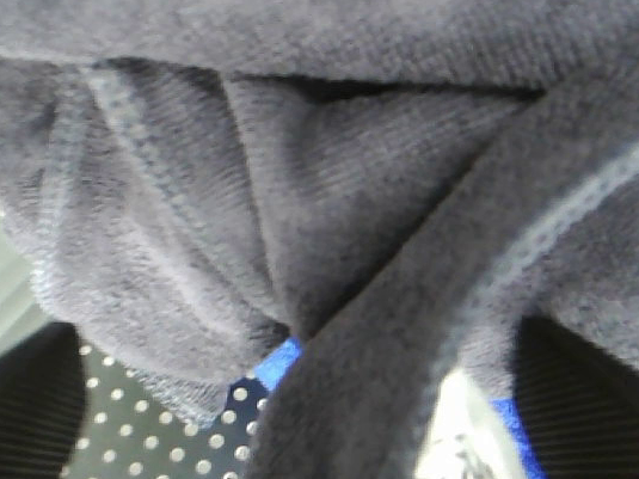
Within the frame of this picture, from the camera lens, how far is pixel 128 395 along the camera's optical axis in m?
0.226

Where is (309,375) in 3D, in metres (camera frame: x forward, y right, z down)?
(0.097, -0.002, 0.022)

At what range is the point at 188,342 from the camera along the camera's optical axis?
15.2 cm

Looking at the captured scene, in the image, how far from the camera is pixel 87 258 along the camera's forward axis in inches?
5.82

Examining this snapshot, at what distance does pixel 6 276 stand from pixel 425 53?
0.197 m

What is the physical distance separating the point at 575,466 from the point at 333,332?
0.154ft

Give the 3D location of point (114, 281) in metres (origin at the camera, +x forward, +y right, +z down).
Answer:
(0.150, -0.052, 0.011)

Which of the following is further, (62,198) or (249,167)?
(62,198)

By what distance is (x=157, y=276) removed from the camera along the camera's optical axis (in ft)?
0.477

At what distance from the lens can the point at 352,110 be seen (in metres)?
0.095

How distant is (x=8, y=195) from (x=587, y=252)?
12.9 centimetres

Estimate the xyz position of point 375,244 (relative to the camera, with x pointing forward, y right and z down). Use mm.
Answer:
(100, 9, 1)

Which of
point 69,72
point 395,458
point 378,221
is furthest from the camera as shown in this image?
point 69,72

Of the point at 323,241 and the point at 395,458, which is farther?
the point at 323,241

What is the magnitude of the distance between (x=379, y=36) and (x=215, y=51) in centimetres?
2.6

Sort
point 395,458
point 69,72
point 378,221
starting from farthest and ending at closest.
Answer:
point 69,72 > point 378,221 > point 395,458

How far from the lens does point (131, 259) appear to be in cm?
14.5

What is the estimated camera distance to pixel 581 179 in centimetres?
6.8

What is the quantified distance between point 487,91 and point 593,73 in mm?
16

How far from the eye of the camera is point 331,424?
0.286 ft

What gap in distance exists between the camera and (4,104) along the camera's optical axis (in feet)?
0.412

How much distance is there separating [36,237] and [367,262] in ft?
0.305
